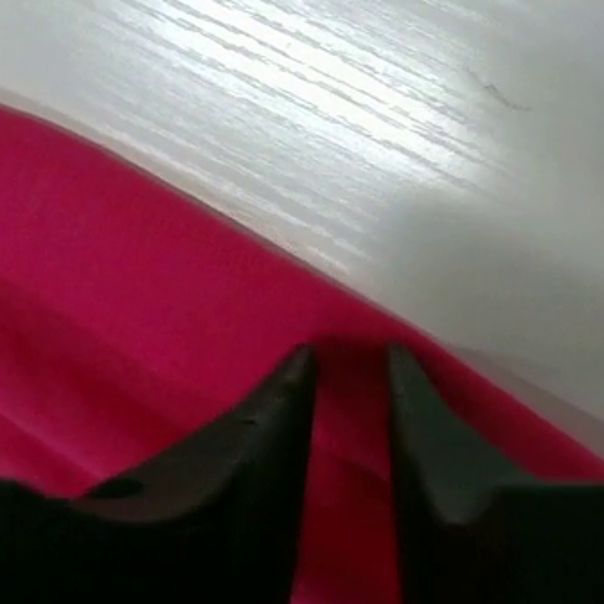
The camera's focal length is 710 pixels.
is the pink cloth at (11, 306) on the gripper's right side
no
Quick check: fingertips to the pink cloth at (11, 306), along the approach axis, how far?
1.3 cm forward.
